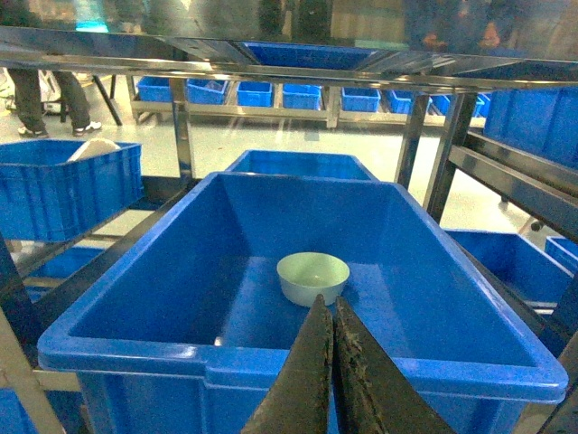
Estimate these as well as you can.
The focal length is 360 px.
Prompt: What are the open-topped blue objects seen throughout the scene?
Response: Plastic crates or bins.

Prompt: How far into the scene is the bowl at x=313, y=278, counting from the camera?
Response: 636mm

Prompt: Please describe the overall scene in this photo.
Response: A large blue bin sits within a metal frame, with a pale green, round object resting on its floor and a dark, pointed tool extending toward it from the bottom of the view. More blue containers are visible around and behind it, along with metal rails. In the upper left background, the lower legs and shoes of a person can be seen on a light-coloured floor.

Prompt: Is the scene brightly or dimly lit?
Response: Brightly lit.

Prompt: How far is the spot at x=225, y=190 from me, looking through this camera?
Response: 678mm

